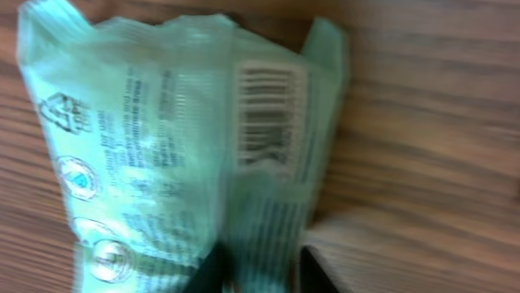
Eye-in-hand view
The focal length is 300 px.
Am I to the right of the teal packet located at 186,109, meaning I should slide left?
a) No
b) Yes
b)
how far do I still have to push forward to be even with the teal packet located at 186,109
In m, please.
0.012m
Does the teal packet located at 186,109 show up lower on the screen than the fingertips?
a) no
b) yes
a)
